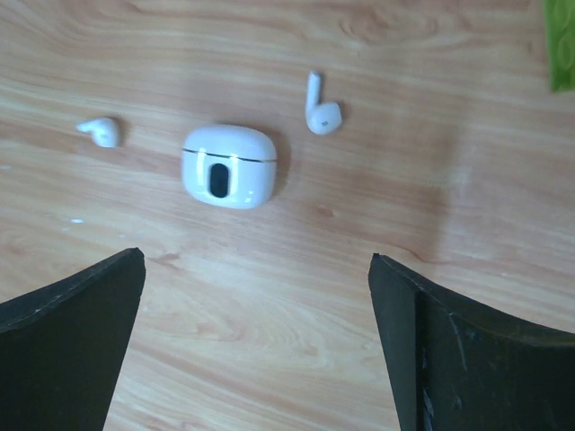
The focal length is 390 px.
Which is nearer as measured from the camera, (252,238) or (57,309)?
(57,309)

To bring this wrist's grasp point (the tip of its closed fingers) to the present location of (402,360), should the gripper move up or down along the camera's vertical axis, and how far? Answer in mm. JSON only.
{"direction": "down", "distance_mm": 24}

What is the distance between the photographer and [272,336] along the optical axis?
247 mm

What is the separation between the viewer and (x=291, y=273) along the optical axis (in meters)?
0.234

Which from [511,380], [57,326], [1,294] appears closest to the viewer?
[511,380]

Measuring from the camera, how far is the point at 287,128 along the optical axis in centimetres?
21.4

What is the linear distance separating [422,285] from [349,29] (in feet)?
0.473

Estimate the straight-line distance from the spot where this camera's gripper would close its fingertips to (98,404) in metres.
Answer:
0.069

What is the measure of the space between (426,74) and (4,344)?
195mm

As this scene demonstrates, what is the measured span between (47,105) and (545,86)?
0.289 metres

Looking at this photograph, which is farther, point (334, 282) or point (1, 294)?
point (1, 294)

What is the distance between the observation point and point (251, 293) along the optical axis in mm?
244

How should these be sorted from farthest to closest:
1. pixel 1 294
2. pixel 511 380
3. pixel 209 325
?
pixel 1 294 > pixel 209 325 > pixel 511 380

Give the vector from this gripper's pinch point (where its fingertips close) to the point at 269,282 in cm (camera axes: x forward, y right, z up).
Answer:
(9.0, 0.1, -2.4)

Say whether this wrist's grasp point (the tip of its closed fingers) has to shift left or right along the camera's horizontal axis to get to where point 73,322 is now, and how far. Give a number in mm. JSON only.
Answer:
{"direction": "left", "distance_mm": 40}

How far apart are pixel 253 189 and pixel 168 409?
19.4 centimetres

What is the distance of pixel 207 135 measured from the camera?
20.3 cm

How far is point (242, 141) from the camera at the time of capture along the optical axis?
0.200 m

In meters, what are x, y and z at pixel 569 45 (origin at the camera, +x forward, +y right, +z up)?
(0.157, 0.112, 0.068)

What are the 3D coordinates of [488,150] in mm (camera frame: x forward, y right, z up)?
(192, 98, 32)

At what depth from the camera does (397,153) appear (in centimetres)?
20.2

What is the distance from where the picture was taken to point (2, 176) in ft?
0.901

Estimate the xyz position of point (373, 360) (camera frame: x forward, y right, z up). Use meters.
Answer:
(0.234, 0.051, -0.087)

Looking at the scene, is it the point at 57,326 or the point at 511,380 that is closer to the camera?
the point at 511,380

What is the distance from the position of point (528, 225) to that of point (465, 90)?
74 millimetres

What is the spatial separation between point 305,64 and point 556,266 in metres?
0.163

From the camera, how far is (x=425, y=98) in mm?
193
